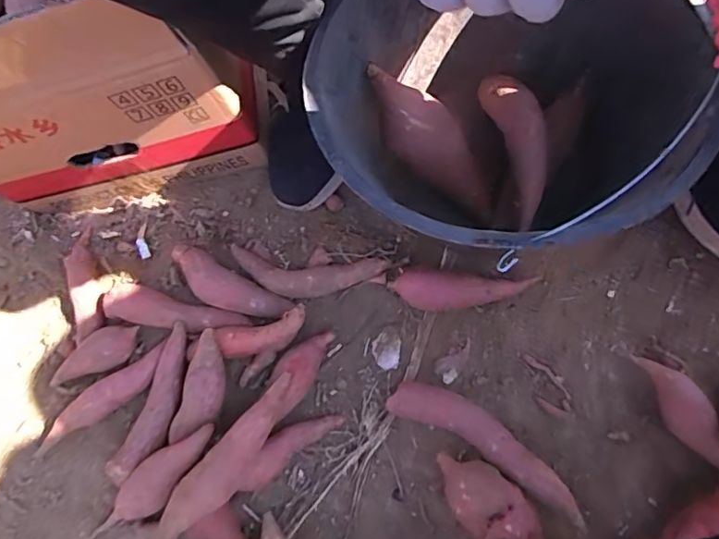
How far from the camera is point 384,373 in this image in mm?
517

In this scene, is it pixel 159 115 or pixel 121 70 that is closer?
pixel 121 70

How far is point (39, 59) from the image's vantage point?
1.245 feet

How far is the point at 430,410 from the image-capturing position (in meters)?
0.471

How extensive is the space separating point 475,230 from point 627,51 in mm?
266

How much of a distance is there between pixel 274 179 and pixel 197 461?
291 mm

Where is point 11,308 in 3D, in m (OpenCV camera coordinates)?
(-0.392, 0.044, 0.589)

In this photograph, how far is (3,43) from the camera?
358 mm

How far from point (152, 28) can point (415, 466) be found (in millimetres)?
424

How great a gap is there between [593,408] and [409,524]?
20.1 cm

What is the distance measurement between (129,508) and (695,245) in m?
0.592

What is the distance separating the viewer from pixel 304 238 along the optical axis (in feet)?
1.855

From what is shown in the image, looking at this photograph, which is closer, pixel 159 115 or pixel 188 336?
pixel 159 115

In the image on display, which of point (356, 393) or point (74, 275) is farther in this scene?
point (74, 275)

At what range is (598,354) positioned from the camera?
19.78 inches

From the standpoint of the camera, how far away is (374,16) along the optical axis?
18.76 inches

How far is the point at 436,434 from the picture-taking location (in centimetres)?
49.4

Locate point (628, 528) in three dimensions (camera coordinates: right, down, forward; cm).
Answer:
(23.0, 22.1, 44.7)

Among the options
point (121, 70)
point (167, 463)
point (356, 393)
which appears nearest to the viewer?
point (121, 70)

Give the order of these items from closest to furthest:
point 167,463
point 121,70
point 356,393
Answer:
point 121,70
point 167,463
point 356,393

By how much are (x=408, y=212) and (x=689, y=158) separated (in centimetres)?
20.3

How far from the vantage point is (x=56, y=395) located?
1.770 ft

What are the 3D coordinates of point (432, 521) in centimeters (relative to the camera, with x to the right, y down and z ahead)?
(6.5, 22.6, 46.9)
